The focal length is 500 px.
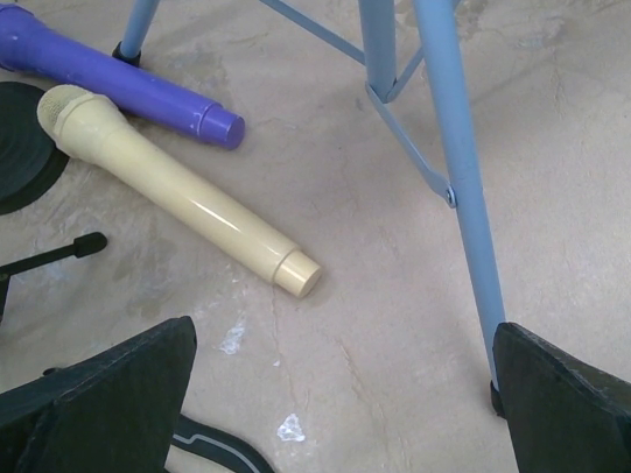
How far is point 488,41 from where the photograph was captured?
0.380 metres

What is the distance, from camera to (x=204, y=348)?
342mm

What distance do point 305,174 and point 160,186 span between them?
99 millimetres

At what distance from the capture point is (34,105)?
1.342 feet

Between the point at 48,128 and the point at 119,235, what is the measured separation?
0.089 m

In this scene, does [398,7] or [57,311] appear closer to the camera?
[57,311]

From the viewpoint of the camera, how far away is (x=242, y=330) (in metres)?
0.341

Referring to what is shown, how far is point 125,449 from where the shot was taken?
0.355ft

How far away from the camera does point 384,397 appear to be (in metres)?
0.311

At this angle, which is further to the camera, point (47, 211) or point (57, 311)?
point (47, 211)

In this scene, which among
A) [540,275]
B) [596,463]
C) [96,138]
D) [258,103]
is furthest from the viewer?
[258,103]

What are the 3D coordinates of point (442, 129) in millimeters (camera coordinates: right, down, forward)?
(51, -43, 198)

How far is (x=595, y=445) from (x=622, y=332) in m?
0.265

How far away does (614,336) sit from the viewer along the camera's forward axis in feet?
0.977

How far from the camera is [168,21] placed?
1.432 ft

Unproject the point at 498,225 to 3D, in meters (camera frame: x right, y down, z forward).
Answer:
(0.125, -0.008, 0.333)

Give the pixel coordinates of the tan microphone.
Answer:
(177, 193)

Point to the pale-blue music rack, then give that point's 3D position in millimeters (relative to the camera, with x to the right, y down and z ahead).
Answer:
(462, 175), at (61, -25, 205)

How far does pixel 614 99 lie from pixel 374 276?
219 mm
